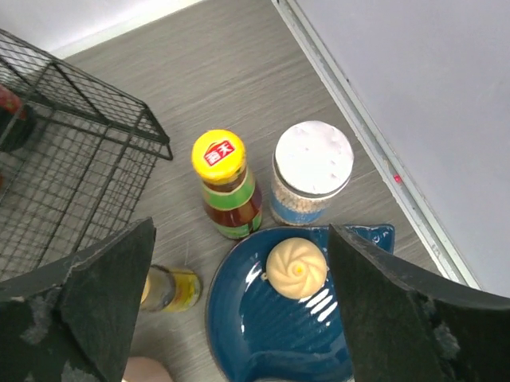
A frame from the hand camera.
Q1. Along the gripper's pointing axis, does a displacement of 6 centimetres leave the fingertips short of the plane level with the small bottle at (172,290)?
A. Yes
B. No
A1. B

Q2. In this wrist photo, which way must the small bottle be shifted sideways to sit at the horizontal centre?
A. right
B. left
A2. A

